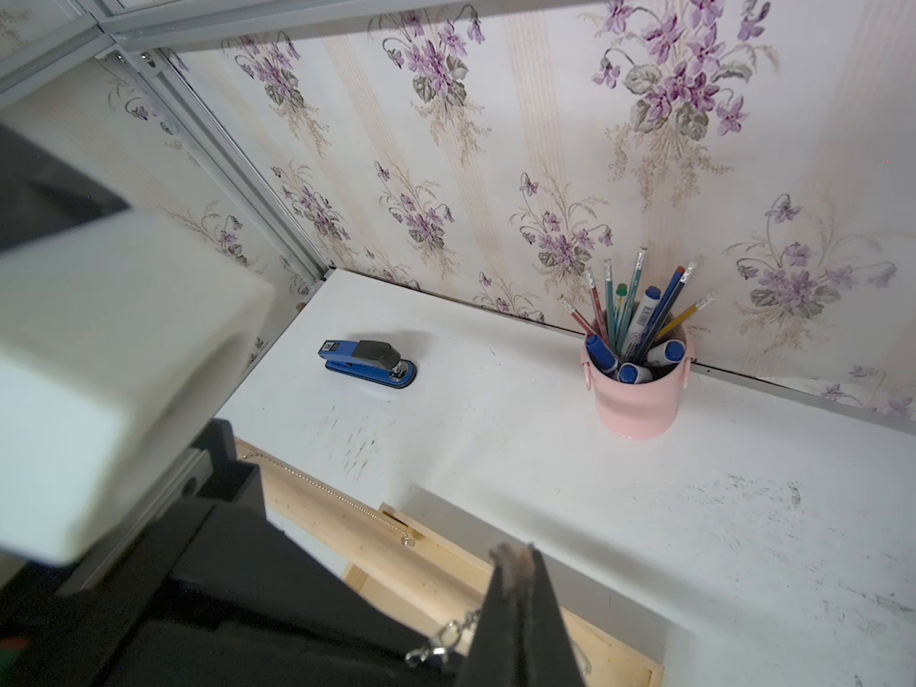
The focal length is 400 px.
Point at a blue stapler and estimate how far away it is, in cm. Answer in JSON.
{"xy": [372, 361], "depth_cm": 54.2}
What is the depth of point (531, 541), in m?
0.417
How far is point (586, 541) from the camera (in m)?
0.405
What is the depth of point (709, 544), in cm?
37.9
